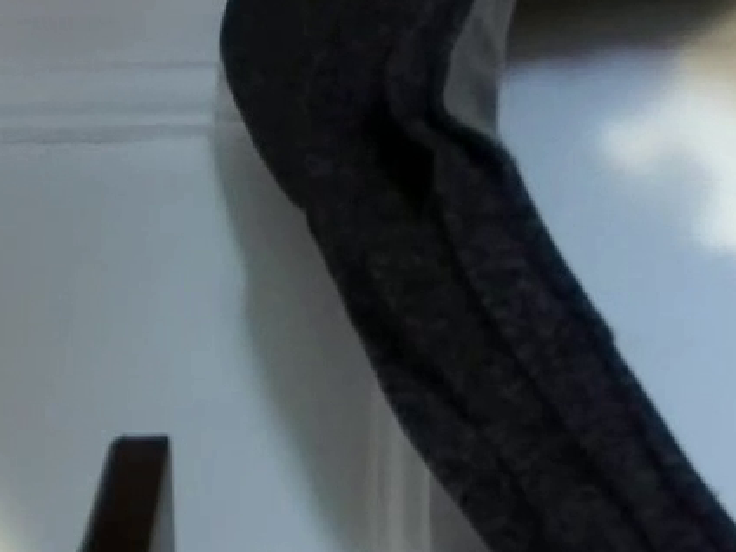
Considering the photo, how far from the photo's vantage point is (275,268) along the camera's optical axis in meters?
0.297

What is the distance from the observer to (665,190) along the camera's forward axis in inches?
11.99

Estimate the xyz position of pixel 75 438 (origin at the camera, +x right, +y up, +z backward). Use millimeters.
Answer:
(-63, -35, -267)

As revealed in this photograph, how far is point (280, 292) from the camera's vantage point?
29.2 cm

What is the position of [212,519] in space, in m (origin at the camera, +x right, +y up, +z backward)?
(-0.031, -0.049, -0.251)

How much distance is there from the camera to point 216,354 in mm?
280

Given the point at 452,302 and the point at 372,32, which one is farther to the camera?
the point at 372,32

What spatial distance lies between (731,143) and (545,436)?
141mm

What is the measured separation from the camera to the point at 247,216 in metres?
0.310

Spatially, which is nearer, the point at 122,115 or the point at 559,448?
the point at 559,448

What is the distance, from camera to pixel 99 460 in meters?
0.262

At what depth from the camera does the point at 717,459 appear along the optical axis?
0.250 m

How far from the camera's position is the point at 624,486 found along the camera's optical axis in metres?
0.190

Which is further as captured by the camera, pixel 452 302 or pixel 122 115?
pixel 122 115

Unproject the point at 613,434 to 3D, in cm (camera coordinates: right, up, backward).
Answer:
(3.6, -2.4, -19.2)

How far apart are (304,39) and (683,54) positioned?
11.1cm

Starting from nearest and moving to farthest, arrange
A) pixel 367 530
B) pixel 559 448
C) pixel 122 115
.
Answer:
pixel 559 448
pixel 367 530
pixel 122 115

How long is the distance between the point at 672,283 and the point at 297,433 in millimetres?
89

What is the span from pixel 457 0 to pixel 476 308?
0.071m

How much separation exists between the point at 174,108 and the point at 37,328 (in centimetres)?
7.6

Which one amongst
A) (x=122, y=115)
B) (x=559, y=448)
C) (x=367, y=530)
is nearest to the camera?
(x=559, y=448)

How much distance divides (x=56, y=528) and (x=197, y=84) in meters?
0.131

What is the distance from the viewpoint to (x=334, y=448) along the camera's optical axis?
0.261 m
